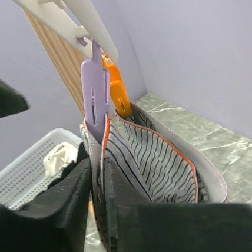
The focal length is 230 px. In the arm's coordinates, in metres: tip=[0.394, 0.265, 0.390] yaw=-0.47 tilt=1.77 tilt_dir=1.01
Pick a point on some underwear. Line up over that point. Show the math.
Underwear: at (160, 164)
Spot straight below the gripper: (97, 164)
Offset right in the image ≈ 0.035 m
Offset up in the image ≈ 0.029 m
Image right, in the arm's axes = (cos(yaw), sin(yaw)) = (cos(-0.47), sin(-0.47)) = (0.892, -0.453)
Image up, in the arm's axes = (-sin(yaw), cos(yaw)) = (0.453, 0.892)
Move = offset right · image right + offset up · image up = 0.035 · (0.892, -0.453) + 0.029 · (0.453, 0.892) = (0.044, 0.010) m
Goal = tip + move = (0.394, 0.265) + (0.044, 0.010) = (0.438, 0.275) m
Distance to move = √(0.044² + 0.010²) = 0.045 m
Lined up before moving (within 0.02 m)? 0.045 ≥ 0.02, so no
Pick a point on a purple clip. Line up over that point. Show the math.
Purple clip: at (95, 93)
Spot straight below the gripper: (97, 164)
Offset right in the image ≈ 0.010 m
Offset up in the image ≈ 0.037 m
Image right, in the arm's axes = (cos(yaw), sin(yaw)) = (cos(-0.47), sin(-0.47)) = (0.892, -0.453)
Image up, in the arm's axes = (-sin(yaw), cos(yaw)) = (0.453, 0.892)
Move = offset right · image right + offset up · image up = 0.010 · (0.892, -0.453) + 0.037 · (0.453, 0.892) = (0.026, 0.028) m
Goal = tip + move = (0.394, 0.265) + (0.026, 0.028) = (0.420, 0.293) m
Distance to move = √(0.026² + 0.028²) = 0.038 m
Lined up before moving (within 0.02 m)? 0.038 ≥ 0.02, so no
